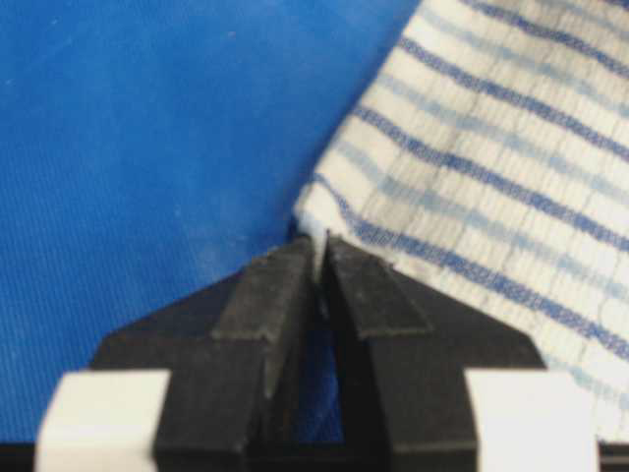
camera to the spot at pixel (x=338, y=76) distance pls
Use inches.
6.8
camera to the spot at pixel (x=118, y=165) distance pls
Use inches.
6.4
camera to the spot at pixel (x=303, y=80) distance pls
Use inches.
6.8
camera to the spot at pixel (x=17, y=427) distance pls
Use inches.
5.3
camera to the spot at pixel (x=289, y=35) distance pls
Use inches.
7.0
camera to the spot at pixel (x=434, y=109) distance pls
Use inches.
6.9
